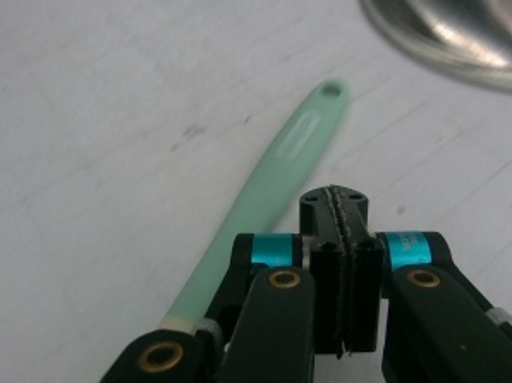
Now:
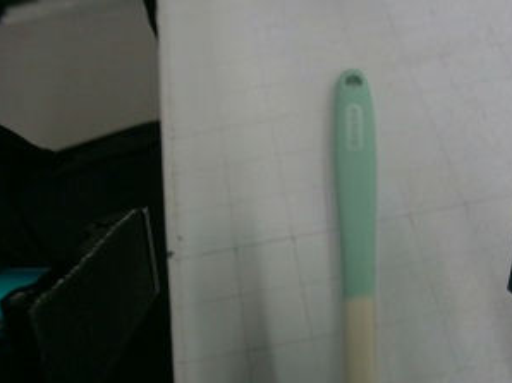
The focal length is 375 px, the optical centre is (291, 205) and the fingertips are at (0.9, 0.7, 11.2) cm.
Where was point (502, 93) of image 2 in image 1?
[123, 59]
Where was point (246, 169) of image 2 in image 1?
out of view
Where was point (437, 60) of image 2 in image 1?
[57, 52]
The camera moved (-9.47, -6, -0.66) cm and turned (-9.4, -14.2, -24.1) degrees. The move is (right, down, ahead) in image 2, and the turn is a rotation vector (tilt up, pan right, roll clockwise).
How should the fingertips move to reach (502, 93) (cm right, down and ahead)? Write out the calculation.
In image 1: (123, 59)
Lens distortion: small
Corrected for the turn = (123, 59) rotated by (9.4, 14.2, 24.1) degrees = (300, -45)
Parallax in x = 300 - 502 = -202 px
Pixels from centre = 300 - 291 = 9 px
Depth = (focal length * move right - pixels from centre * move ahead) / parallax = (375 * (-9.47) - 9 * (-0.66)) / (-202) = (-3551.25 - (-5.94)) / (-202) = -3545.31 / (-202) = 17.6 cm
Right of the camera = (x - centre x) * depth / focal length = (502 - 291) * 17.6 / 375 = 9.9 cm
Down from the camera = (y - centre y) * depth / focal length = (93 - 205) * 17.6 / 375 = -5.3 cm
Offset = (right, down, depth) - fingertips = (9.9, -5.3, 17.6) - (0.9, 0.7, 11.2) = (9.0, -6.0, 6.4) cm
If I closed now, would that point be between the fingertips? no
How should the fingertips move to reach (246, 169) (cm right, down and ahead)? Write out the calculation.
In image 1: out of view, so can't triangulate
Depth: about 16.5 cm
Right of the camera = (x - centre x) * depth / focal length = (246 - 291) * 16.5 / 375 = -2.0 cm
Down from the camera = (y - centre y) * depth / focal length = (169 - 205) * 16.5 / 375 = -1.6 cm
Offset = (right, down, depth) - fingertips = (-2.0, -1.6, 16.5) - (0.9, 0.7, 11.2) = (-2.9, -2.3, 5.3) cm
If I closed now, would that point be between the fingertips? no
